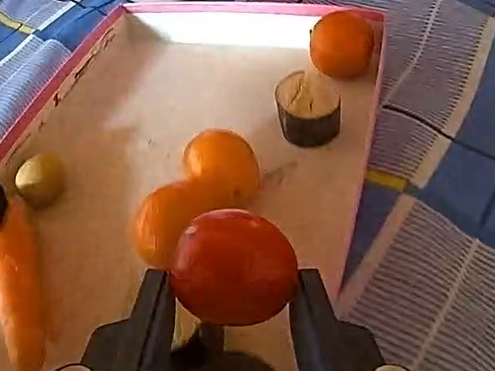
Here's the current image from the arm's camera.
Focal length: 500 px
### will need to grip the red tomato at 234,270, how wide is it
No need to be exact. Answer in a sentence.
A grasp on the red tomato at 234,270 requires a jaw opening of about 29mm.

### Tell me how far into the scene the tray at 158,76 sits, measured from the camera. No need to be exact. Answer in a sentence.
The estimated depth of the tray at 158,76 from the camera is 315mm.

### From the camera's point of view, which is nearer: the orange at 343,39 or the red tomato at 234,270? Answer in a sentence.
Of the orange at 343,39 and the red tomato at 234,270, nearest the camera position is the red tomato.

